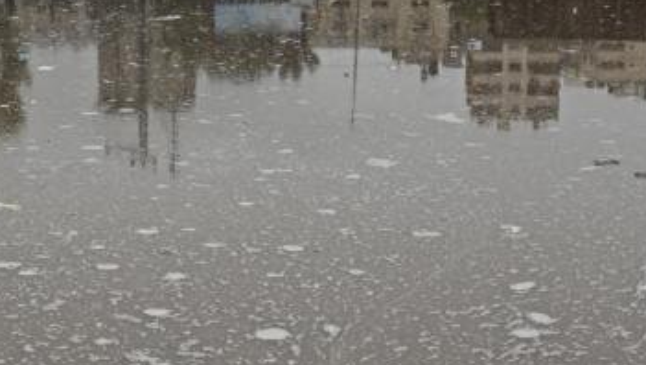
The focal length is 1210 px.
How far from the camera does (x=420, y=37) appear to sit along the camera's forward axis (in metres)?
20.1

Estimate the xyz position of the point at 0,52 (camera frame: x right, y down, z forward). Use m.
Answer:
(-4.75, -1.91, 17.40)

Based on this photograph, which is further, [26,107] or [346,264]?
[26,107]

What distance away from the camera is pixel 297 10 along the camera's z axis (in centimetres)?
2661

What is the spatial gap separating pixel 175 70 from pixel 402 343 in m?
10.1

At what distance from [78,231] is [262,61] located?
9.32 m

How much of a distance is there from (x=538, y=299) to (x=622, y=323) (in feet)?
1.57

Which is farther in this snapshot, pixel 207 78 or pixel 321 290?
pixel 207 78

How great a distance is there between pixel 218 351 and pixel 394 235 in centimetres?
231

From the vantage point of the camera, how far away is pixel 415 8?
87.8 ft

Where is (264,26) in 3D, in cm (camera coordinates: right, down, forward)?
(-108, -287, 2228)

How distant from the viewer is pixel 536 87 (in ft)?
47.2

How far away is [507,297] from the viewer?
21.6 feet

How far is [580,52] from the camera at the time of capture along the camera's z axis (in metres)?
17.9

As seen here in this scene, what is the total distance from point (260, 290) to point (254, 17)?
1829 cm

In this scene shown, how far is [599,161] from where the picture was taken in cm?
1016

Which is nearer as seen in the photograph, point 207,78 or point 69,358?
point 69,358

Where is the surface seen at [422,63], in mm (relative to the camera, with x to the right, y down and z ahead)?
(1334, -1615, 16637)

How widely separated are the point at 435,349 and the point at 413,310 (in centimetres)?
52

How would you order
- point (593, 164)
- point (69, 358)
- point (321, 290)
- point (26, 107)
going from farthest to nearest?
point (26, 107)
point (593, 164)
point (321, 290)
point (69, 358)

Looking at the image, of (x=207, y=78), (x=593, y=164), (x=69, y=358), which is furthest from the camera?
(x=207, y=78)

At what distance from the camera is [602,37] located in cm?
2010

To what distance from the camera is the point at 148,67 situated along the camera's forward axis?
620 inches
